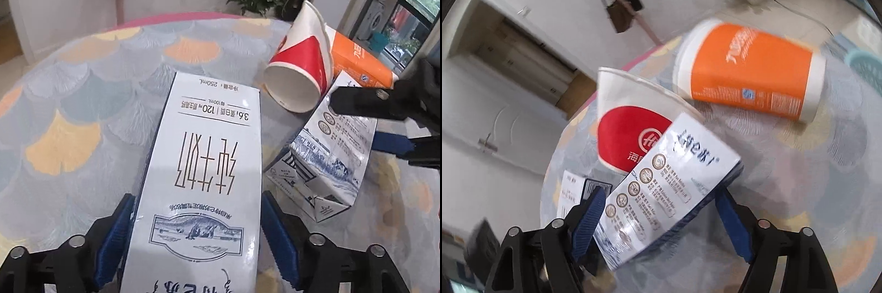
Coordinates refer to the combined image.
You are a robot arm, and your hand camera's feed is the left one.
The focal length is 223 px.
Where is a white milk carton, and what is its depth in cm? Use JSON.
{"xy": [207, 155], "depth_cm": 10.1}
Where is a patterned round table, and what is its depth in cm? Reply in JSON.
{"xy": [55, 118], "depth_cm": 13.7}
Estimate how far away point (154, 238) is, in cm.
8.1
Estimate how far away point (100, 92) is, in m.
0.157
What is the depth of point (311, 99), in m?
0.150
